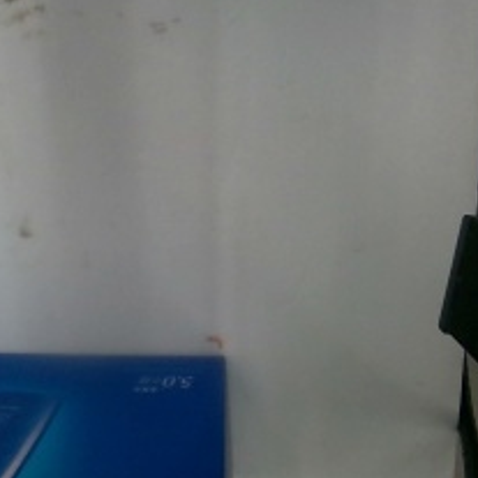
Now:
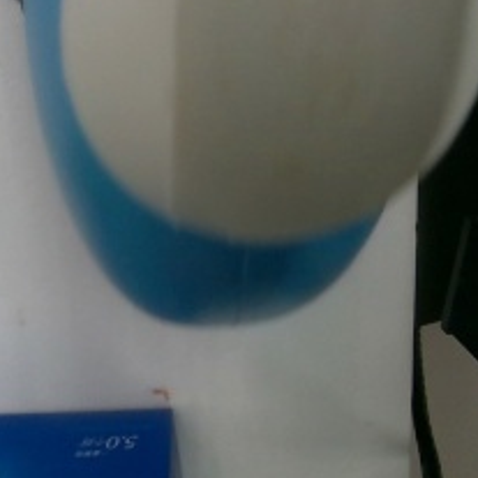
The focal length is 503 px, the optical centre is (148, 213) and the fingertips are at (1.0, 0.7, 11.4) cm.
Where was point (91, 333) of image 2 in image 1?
[150, 279]
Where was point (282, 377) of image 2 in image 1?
[334, 334]
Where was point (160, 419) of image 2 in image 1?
[214, 365]
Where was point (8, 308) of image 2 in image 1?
[74, 250]
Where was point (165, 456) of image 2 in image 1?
[218, 401]
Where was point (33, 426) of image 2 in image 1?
[90, 364]
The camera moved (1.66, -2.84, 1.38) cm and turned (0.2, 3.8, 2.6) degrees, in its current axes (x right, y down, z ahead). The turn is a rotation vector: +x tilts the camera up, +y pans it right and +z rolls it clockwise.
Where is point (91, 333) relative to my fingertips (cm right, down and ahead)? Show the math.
Same point in image 1: (150, 279)
Lens distortion: small
With the camera's turn undone = (150, 279) rotated by (-0.2, -3.8, -2.6) degrees = (120, 282)
Disparity in y = 282 - 333 = -51 px
Pixels from centre = 282 - 213 = 69 px
Depth = (focal length * move down - pixels from centre * move ahead) / disparity = (503 * (-2.84) - 69 * 1.38) / (-51) = (-1428.52 - 95.22) / (-51) = -1523.74 / (-51) = 29.9 cm
Right of the camera = (x - centre x) * depth / focal length = (91 - 148) * 29.9 / 503 = -3.4 cm
Down from the camera = (y - centre y) * depth / focal length = (333 - 213) * 29.9 / 503 = 7.1 cm
From the fingertips = (right, down, depth) - fingertips = (-3.4, 7.1, 29.9) - (1.0, 0.7, 11.4) = (-4.4, 6.4, 18.5) cm
If I closed now, would that point be between the fingertips? no
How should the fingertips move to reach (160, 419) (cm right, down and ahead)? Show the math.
Same point in image 1: (214, 365)
Lens distortion: small
With the camera's turn undone = (214, 365) rotated by (-0.2, -3.8, -2.6) degrees = (187, 363)
Disparity in y = 363 - 419 = -56 px
Pixels from centre = 363 - 213 = 150 px
Depth = (focal length * move down - pixels from centre * move ahead) / disparity = (503 * (-2.84) - 150 * 1.38) / (-56) = (-1428.52 - 207) / (-56) = -1635.52 / (-56) = 29.2 cm
Right of the camera = (x - centre x) * depth / focal length = (160 - 148) * 29.2 / 503 = 0.7 cm
Down from the camera = (y - centre y) * depth / focal length = (419 - 213) * 29.2 / 503 = 12.0 cm
From the fingertips = (right, down, depth) - fingertips = (0.7, 12.0, 29.2) - (1.0, 0.7, 11.4) = (-0.3, 11.3, 17.8) cm
If I closed now, would that point be between the fingertips? no
